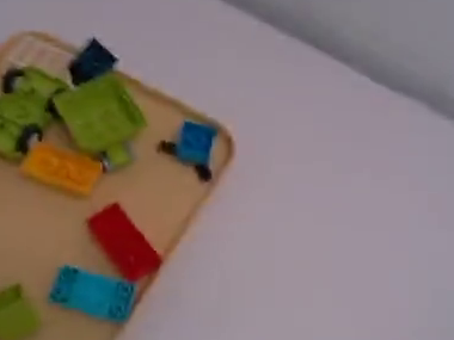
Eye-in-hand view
The real-world distance between the tray located at [35, 239] and the orange brick located at [62, 170] is approximately 66 mm.
For the orange brick located at [62, 170], the width is 37 mm.
The estimated length of the orange brick located at [62, 170] is 67 mm.
